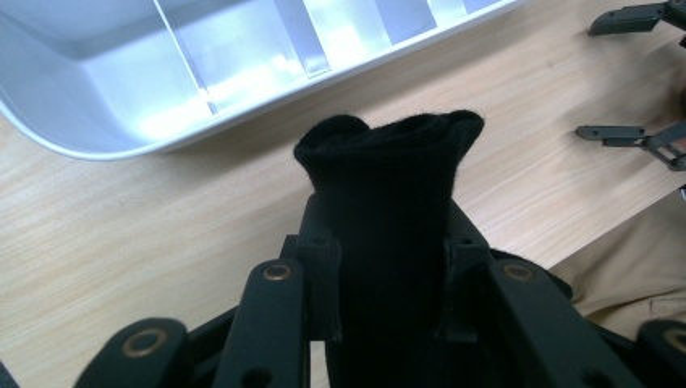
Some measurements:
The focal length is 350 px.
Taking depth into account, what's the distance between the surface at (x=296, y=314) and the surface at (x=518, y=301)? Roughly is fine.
around 39 mm
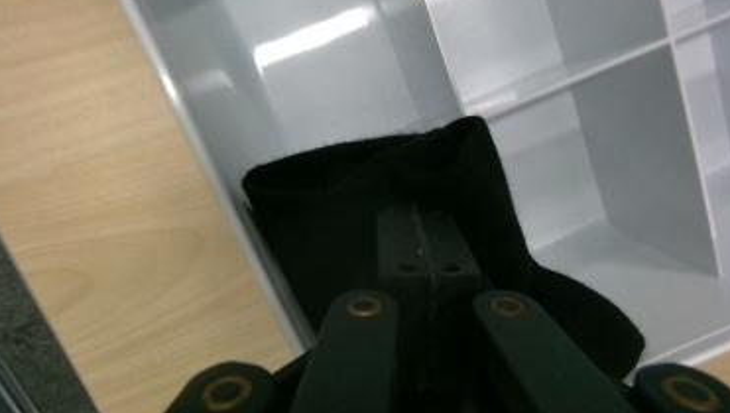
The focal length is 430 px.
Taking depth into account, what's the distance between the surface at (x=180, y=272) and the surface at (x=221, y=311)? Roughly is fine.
around 23 mm
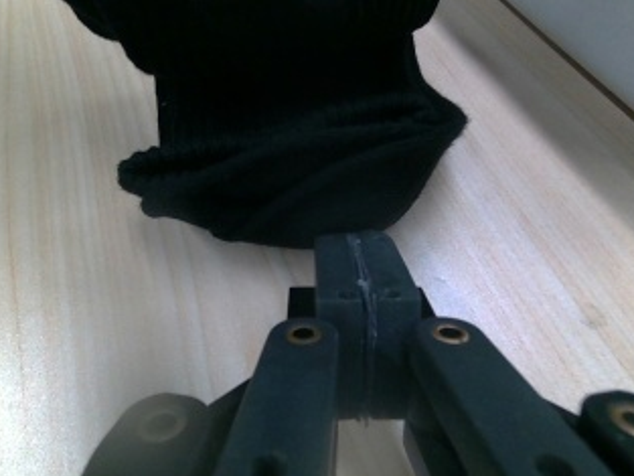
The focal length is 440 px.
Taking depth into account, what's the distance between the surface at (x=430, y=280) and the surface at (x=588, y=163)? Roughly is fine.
around 63 mm
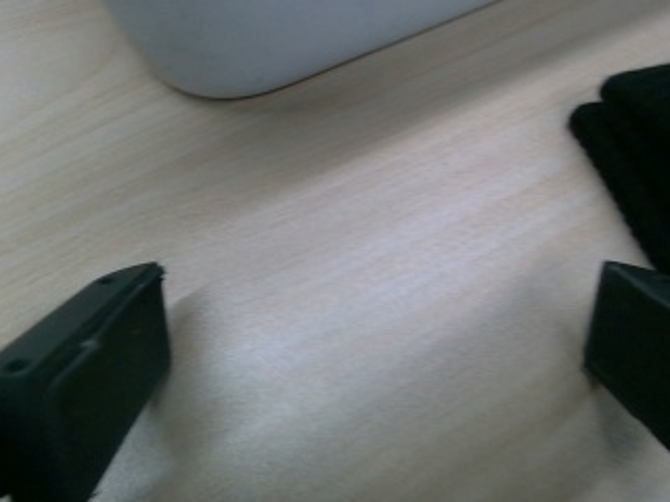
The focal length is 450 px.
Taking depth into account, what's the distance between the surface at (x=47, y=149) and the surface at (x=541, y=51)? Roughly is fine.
around 140 mm
